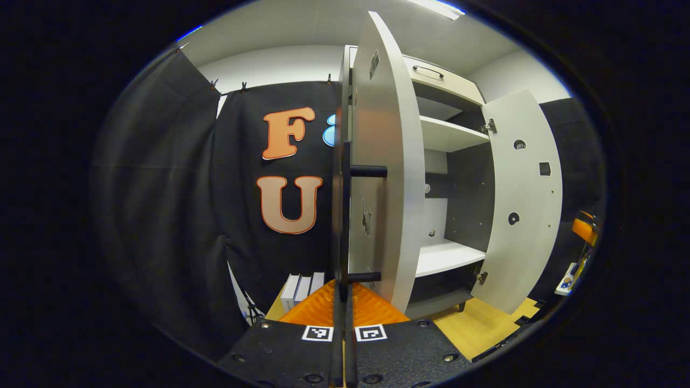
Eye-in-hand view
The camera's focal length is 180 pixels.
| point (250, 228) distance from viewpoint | 61.5cm |
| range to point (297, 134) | 58.0cm |
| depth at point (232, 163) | 58.9cm |
